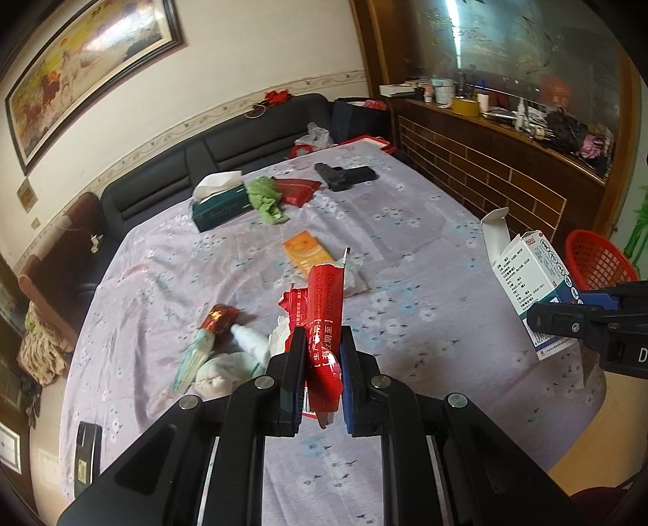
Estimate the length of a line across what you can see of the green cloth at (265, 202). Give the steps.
Actual span ≈ 6.2 cm
Edge pixels: (256, 209), (280, 193)
Apparent span = √((280 − 256)² + (209 − 193)²) = 29 px
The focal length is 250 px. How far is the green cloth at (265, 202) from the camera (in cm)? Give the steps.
Depth = focal length × actual span ÷ apparent span = 250 × 6.2 ÷ 29 = 53.4 cm
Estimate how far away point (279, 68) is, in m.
1.255
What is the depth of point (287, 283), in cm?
36.2
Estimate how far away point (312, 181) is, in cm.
53.7
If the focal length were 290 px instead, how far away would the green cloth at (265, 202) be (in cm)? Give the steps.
Depth = focal length × actual span ÷ apparent span = 290 × 6.2 ÷ 29 = 62.0 cm
